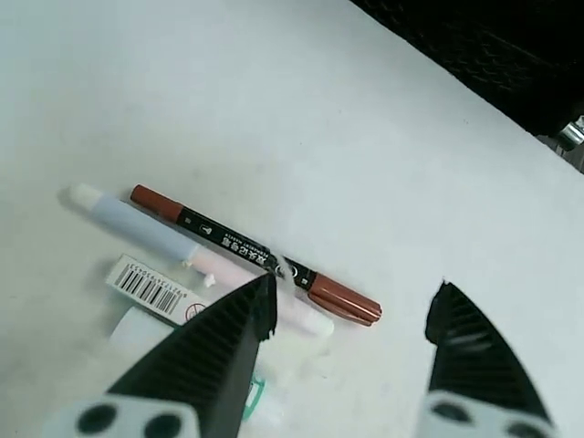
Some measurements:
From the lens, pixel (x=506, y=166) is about 31.4 cm away.
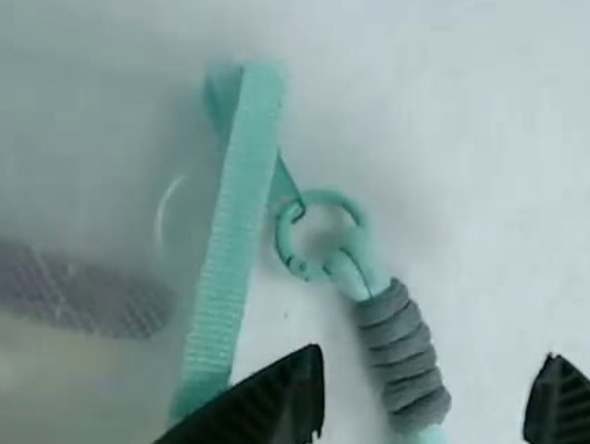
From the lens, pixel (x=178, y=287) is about 16.8 cm away.
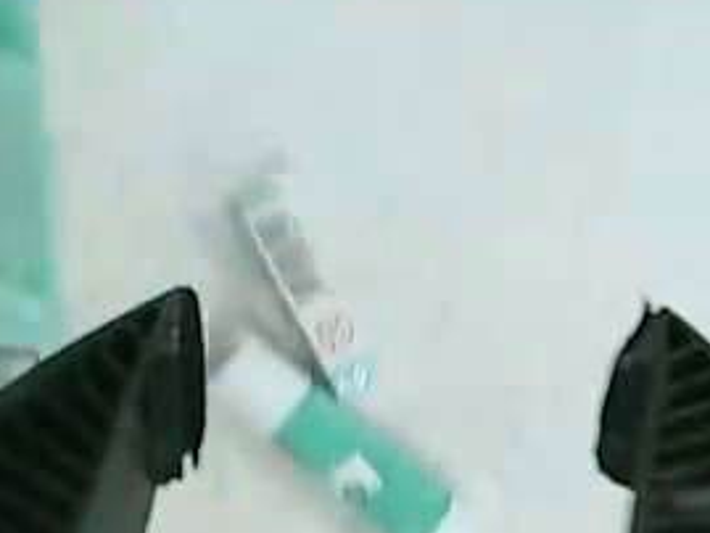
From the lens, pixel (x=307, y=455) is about 33.6 cm away.
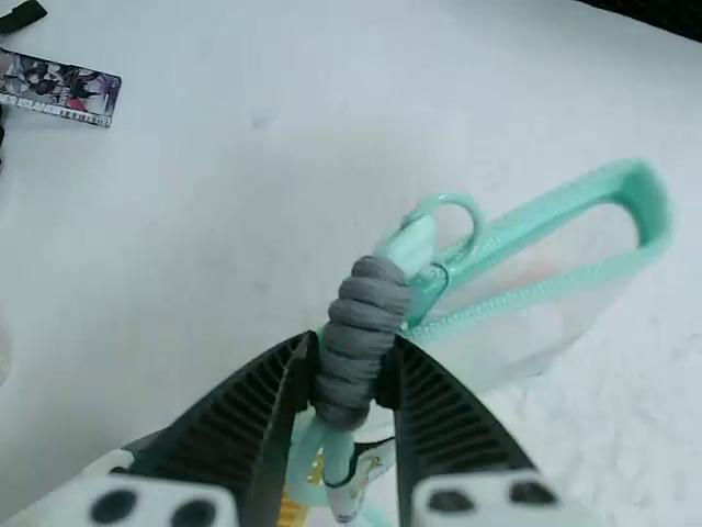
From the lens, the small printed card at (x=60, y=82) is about 40.8 cm away.
